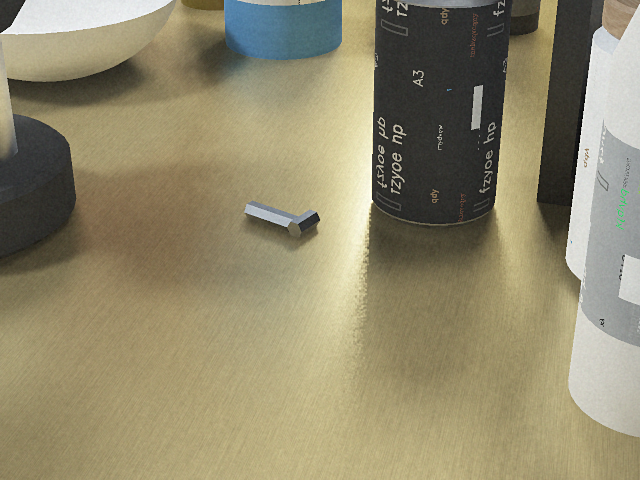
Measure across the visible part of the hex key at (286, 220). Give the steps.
Actual size ≈ 3.9 cm
Endpoints: (245, 214), (316, 225)
Size in pixels = √((316 − 245)² + (225 − 214)²) = 72 px
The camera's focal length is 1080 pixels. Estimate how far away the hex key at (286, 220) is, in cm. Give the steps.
Depth = focal length × actual size / size in pixels = 1080 × 3.9 / 72 = 58.5 cm
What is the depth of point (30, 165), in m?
0.54
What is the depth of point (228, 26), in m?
0.80
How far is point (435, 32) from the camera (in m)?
0.50
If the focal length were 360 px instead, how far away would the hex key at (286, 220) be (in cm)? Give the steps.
Depth = focal length × actual size / size in pixels = 360 × 3.9 / 72 = 19.5 cm
